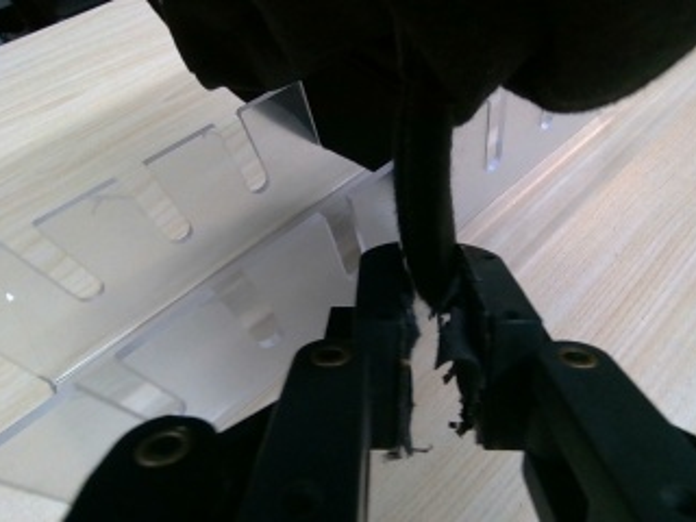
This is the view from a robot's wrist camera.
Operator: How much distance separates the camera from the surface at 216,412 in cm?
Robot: Approximately 16.7 cm.
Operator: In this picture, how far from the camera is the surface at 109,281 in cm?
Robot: Approximately 18.4 cm.
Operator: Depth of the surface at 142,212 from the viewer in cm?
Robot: Approximately 17.7 cm.
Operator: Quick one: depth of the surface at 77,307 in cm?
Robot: Approximately 18.2 cm.
